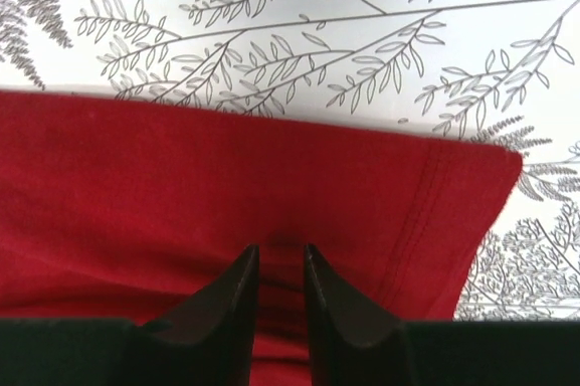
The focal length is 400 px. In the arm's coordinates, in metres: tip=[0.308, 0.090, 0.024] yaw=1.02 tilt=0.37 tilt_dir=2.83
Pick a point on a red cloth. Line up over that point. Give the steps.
Red cloth: pixel (108, 207)
Going straight down, the gripper lands at: (282, 237)
Offset right in the image ≈ -0.068 m
Offset up in the image ≈ 0.012 m
Image right, in the arm's axes = (cos(yaw), sin(yaw)) = (cos(1.02), sin(1.02)) = (0.523, 0.852)
Image up, in the arm's axes = (-sin(yaw), cos(yaw)) = (-0.852, 0.523)
Move = offset right · image right + offset up · image up = -0.068 · (0.523, 0.852) + 0.012 · (-0.852, 0.523) = (-0.046, -0.052) m
New position = tip + move = (0.308, 0.090) + (-0.046, -0.052) = (0.262, 0.038) m
Length of the move = √((-0.046)² + (-0.052)²) = 0.069 m
Lined up to begin with (within 0.02 m)? 0.069 ≥ 0.02, so no
